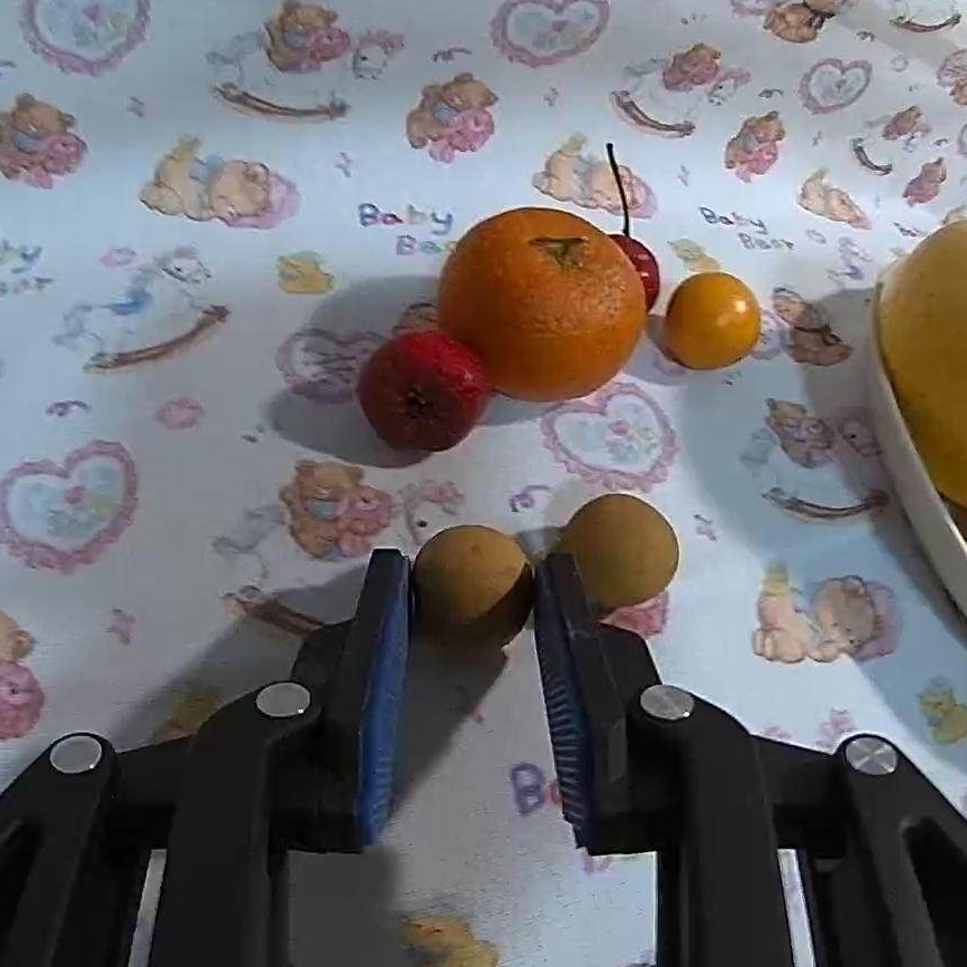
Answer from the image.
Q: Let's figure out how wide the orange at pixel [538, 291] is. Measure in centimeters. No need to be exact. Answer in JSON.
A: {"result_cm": 5}
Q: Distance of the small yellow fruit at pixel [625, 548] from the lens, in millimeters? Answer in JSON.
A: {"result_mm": 128}
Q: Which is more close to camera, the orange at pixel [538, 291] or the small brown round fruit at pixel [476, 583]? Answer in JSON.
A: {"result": "small brown round fruit"}
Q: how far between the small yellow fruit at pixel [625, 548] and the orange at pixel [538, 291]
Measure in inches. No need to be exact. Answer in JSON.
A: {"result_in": 2}
